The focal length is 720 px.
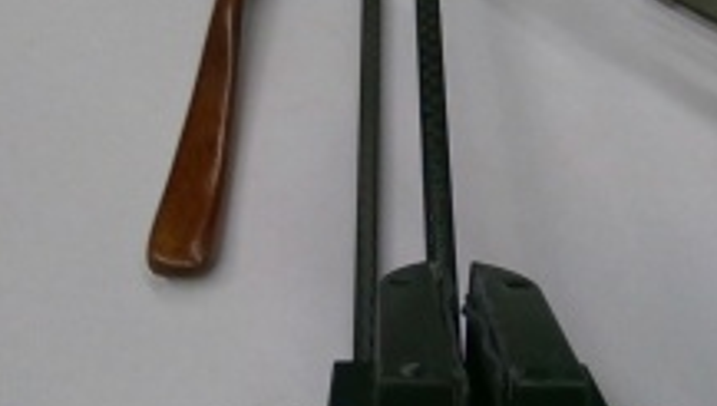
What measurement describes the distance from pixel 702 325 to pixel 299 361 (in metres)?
0.086

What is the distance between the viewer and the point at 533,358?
2.94 inches

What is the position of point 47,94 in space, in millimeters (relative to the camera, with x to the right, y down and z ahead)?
(-91, -31, 216)

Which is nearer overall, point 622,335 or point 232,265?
point 622,335

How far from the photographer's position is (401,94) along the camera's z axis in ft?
0.653

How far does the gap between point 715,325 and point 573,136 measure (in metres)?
0.059

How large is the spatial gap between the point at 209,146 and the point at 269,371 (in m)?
0.063

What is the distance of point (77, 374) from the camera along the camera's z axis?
15.7 cm

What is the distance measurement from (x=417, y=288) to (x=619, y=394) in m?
0.070

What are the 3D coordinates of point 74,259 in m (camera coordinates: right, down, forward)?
(-0.069, 0.014, 0.177)

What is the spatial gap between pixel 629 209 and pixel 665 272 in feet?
0.060

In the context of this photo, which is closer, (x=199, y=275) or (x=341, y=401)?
(x=341, y=401)

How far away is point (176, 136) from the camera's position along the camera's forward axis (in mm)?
198

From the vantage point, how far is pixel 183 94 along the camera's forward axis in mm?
209

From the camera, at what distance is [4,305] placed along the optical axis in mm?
171

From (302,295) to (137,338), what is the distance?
0.038m

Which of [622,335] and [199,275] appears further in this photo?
[199,275]

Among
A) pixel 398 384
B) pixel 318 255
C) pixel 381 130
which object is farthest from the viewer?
pixel 381 130

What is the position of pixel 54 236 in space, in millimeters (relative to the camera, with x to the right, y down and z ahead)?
(-76, 9, 182)

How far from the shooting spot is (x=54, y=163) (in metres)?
0.198

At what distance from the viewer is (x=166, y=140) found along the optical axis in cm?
19.8

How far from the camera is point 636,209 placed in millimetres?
167

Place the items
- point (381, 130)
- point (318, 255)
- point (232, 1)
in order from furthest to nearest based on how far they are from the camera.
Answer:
point (232, 1), point (381, 130), point (318, 255)
